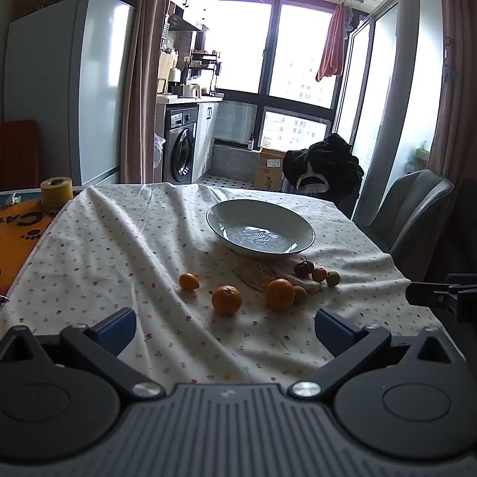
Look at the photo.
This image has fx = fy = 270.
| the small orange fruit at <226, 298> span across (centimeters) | 3.9 |
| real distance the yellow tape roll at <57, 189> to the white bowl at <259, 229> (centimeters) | 45.8 |
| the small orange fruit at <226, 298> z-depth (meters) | 0.339 |
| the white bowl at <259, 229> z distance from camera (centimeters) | 54.7 |
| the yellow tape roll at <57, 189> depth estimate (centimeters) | 52.3 |
